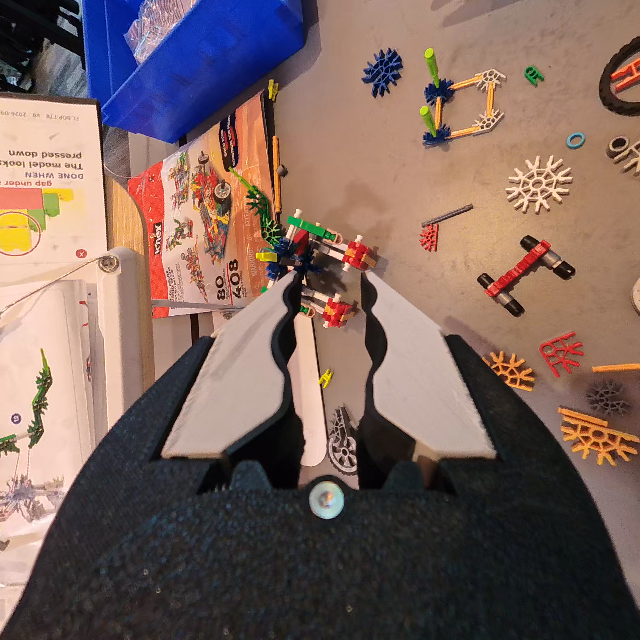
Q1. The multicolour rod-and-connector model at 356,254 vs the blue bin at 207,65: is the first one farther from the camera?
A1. no

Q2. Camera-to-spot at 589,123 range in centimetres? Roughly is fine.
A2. about 18 cm

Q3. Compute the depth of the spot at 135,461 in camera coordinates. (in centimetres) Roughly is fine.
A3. about 6 cm

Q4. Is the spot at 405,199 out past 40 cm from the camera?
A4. no

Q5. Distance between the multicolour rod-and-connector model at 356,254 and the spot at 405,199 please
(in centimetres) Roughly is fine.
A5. about 7 cm

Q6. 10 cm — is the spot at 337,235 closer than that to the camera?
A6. no

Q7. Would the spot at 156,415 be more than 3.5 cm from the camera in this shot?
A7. yes

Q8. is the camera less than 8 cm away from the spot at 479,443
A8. yes

